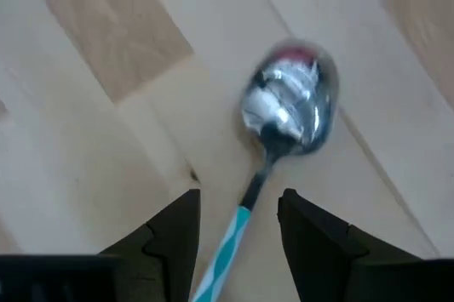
Question: Held up as a printed transparency and seen from its printed side, which side of the spoon at pixel (291, 90) would the turquoise handle at pixel (210, 286) be on, left or right?
Answer: left

Question: If the turquoise handle at pixel (210, 286) is struck on the side facing away from the spoon at pixel (291, 90), which way does it get knocked from the camera's view, left or right?
Answer: right

